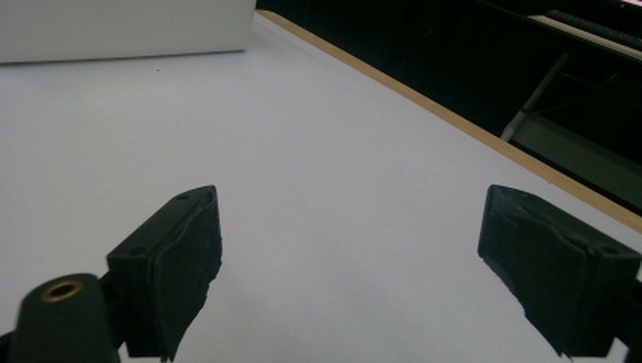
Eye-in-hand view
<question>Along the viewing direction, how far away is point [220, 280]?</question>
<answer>180 millimeters</answer>
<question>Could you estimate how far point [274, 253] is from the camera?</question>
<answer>203 millimeters</answer>
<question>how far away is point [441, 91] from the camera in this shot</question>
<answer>1847 millimeters</answer>
